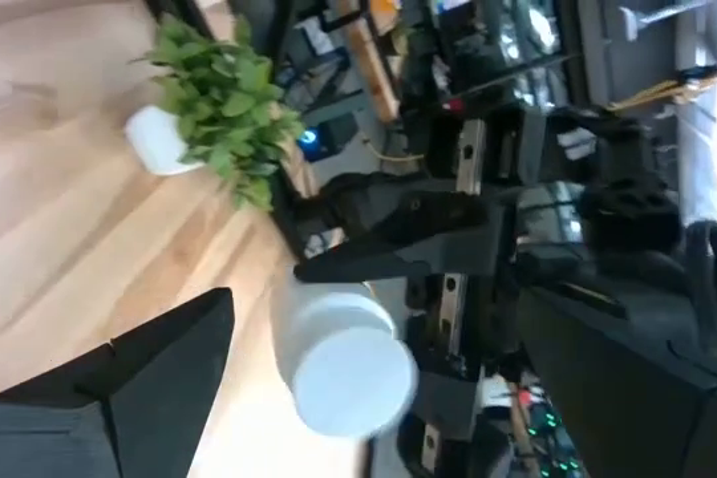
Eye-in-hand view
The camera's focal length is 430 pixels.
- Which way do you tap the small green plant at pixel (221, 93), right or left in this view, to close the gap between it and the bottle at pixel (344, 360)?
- right
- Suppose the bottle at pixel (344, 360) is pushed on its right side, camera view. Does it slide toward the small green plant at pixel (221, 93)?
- yes
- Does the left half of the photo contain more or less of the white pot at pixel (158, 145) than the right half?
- more
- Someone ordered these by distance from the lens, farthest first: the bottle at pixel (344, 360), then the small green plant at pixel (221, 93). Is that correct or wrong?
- wrong
